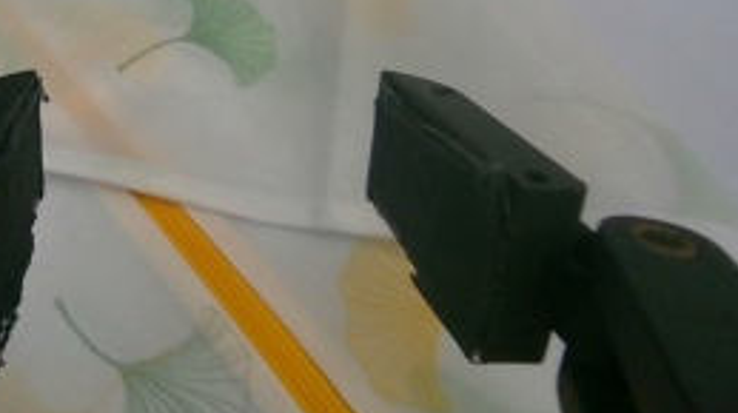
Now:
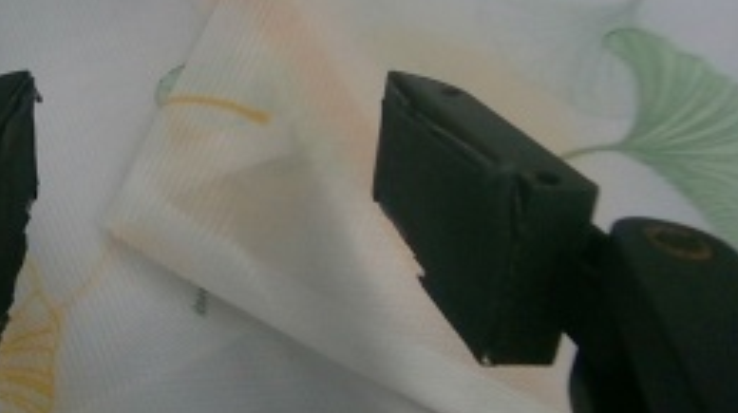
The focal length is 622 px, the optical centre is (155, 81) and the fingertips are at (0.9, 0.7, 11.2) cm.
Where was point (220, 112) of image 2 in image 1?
out of view
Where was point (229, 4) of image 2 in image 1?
out of view
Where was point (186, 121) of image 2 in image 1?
out of view
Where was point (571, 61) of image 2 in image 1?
[160, 2]
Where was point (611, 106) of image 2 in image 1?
[179, 20]
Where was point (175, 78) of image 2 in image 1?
out of view
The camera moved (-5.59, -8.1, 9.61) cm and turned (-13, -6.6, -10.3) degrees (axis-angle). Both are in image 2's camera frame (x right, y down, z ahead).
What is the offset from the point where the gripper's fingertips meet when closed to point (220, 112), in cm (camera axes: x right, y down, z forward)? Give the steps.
Match in image 1: out of view, so can't triangulate
Depth ≈ 14.7 cm
Right of the camera = (x - centre x) × depth / focal length = (220 - 155) × 14.7 / 622 = 1.5 cm
Down from the camera = (y - centre y) × depth / focal length = (112 - 81) × 14.7 / 622 = 0.7 cm
From the fingertips = (right, down, depth) - fingertips = (1.5, 0.7, 14.7) - (0.9, 0.7, 11.2) = (0.6, 0.0, 3.5) cm
Between the fingers? no
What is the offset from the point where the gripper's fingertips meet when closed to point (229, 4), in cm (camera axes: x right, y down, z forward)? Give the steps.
Match in image 1: out of view, so can't triangulate
Depth ≈ 15.8 cm
Right of the camera = (x - centre x) × depth / focal length = (229 - 155) × 15.8 / 622 = 1.9 cm
Down from the camera = (y - centre y) × depth / focal length = (4 - 81) × 15.8 / 622 = -2.0 cm
From the fingertips = (right, down, depth) - fingertips = (1.9, -2.0, 15.8) - (0.9, 0.7, 11.2) = (1.0, -2.7, 4.6) cm
Between the fingers? no
